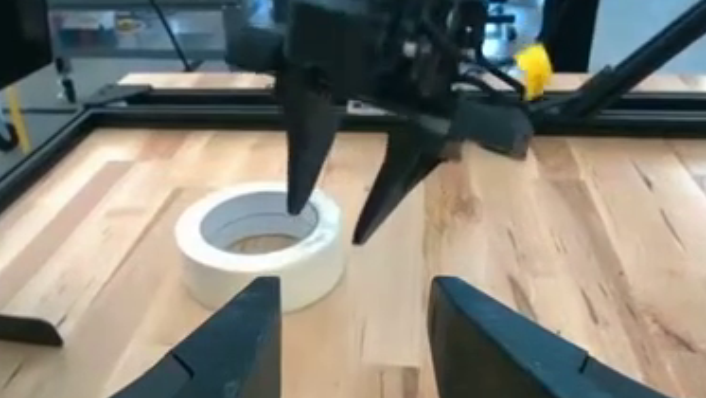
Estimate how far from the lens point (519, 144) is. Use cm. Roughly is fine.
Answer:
32 cm.
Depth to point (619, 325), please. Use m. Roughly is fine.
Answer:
0.38 m.
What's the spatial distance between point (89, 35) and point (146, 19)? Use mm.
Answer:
263 mm.
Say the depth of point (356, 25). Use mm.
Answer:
286 mm.
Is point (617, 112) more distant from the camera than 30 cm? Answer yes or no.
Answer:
Yes.
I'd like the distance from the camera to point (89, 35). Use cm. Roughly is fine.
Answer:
240 cm.
